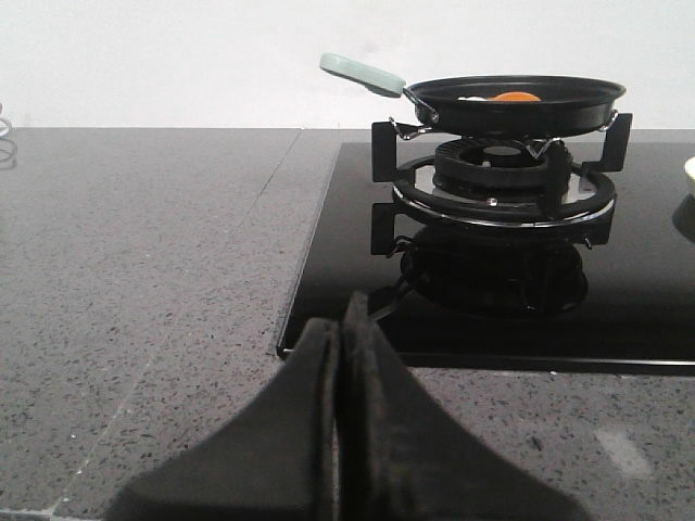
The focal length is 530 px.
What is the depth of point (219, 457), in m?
0.064
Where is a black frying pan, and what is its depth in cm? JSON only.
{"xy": [560, 113], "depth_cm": 34.3}
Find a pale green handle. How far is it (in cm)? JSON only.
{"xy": [377, 80], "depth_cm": 38.0}
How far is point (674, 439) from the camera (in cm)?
20.5
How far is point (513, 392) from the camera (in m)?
0.231
